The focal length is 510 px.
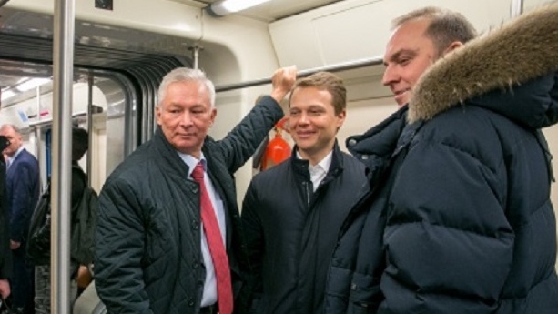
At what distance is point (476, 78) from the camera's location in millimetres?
1081

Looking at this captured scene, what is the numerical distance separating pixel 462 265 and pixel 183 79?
4.59ft

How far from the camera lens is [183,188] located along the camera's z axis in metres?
1.94

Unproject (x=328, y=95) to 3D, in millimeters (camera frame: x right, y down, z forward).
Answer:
(221, -278, 2293)

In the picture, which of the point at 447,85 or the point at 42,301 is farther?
the point at 42,301

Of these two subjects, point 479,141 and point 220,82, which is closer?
point 479,141

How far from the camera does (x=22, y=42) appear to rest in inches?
125

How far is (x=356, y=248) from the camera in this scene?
4.43 feet

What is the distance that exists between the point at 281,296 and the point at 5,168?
212cm

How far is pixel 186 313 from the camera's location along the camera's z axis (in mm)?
1879

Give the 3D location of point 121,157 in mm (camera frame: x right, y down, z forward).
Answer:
(-1278, 0, 4145)

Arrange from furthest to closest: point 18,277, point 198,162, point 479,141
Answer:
1. point 18,277
2. point 198,162
3. point 479,141

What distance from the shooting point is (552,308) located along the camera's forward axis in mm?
1191

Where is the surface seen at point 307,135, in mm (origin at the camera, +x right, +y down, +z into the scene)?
(125, -97, 2256)

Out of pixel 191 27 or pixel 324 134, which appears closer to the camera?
pixel 324 134

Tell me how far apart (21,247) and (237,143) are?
3615 millimetres

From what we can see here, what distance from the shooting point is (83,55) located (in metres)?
3.57

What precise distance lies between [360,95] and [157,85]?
156 centimetres

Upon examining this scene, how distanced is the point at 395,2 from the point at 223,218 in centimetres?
161

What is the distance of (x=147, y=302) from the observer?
1772mm

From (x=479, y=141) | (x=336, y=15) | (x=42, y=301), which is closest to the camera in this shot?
(x=479, y=141)

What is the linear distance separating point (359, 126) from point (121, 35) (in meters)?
1.72

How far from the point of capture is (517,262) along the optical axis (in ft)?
3.63
